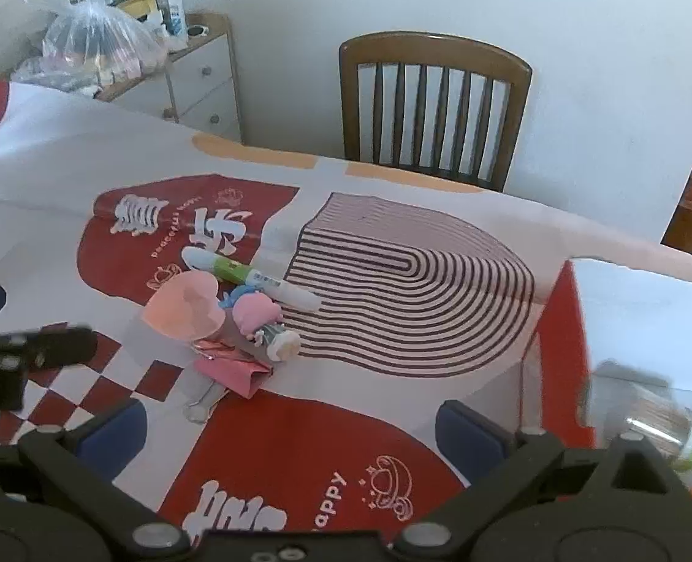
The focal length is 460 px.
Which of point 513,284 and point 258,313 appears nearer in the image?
point 258,313

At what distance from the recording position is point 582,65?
35.21 inches

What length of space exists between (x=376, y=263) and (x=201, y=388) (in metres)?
0.184

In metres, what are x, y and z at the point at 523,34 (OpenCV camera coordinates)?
(0.428, -0.570, 0.894)

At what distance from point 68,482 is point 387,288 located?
33.6 centimetres

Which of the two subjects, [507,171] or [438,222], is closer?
[438,222]

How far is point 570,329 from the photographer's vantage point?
9.52 inches

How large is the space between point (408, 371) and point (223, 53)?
1042 mm

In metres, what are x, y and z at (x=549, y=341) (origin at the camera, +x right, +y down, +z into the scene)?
(0.134, 0.038, 0.277)

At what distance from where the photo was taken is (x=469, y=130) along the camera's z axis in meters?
1.088

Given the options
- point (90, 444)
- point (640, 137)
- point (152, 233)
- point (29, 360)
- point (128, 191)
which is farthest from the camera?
point (640, 137)

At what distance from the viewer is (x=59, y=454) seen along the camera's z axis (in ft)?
0.226

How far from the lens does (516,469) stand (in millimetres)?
75

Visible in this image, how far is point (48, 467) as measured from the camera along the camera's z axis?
2.49 inches

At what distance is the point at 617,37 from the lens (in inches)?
32.08

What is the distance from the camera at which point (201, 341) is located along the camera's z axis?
0.320 metres

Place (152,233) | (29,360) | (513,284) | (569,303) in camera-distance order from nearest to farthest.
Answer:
(29,360) < (569,303) < (513,284) < (152,233)

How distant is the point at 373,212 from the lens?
47.2cm

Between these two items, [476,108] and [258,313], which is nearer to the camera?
[258,313]

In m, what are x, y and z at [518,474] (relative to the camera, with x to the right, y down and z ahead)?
(0.032, 0.034, 0.073)

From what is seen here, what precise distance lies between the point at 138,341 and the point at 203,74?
0.871 metres

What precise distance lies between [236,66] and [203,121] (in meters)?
0.225

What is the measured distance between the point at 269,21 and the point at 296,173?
0.752 metres
